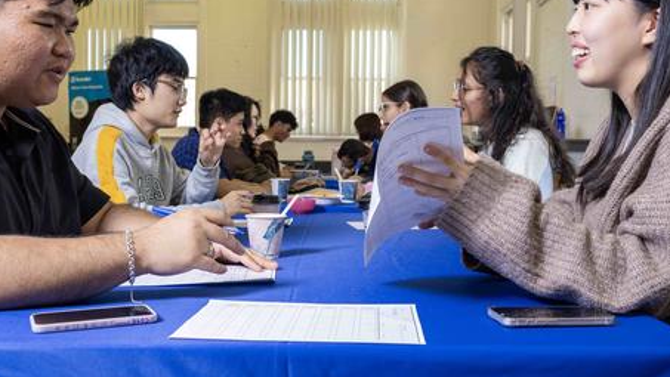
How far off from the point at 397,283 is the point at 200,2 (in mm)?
7751

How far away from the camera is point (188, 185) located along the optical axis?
2.82m

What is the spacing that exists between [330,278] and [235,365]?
1.40 feet

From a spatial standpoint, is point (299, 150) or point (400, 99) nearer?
point (400, 99)

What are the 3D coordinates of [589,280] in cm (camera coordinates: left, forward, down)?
(-35, 91, 12)

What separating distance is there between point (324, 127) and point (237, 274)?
7204 mm

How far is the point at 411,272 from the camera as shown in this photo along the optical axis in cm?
121

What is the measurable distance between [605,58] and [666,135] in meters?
0.30

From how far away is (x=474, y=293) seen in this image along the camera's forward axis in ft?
3.40

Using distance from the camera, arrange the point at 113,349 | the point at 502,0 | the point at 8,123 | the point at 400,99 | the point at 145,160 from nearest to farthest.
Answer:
the point at 113,349 → the point at 8,123 → the point at 145,160 → the point at 400,99 → the point at 502,0

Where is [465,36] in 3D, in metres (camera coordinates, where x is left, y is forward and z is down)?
(-1.62, 8.22, -1.90)

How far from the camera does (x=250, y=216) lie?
1.30 meters

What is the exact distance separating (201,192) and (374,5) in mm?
5877

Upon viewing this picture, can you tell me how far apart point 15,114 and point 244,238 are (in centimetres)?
58

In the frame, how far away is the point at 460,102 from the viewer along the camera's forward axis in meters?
2.96

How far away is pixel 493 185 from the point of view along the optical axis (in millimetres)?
970

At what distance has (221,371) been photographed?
734mm

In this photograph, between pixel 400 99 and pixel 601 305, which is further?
pixel 400 99

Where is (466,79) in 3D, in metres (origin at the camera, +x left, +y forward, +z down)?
(-0.59, 2.97, -0.49)

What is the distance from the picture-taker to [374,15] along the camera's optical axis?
8135mm

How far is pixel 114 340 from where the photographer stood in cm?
75

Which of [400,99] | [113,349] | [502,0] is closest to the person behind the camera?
[113,349]
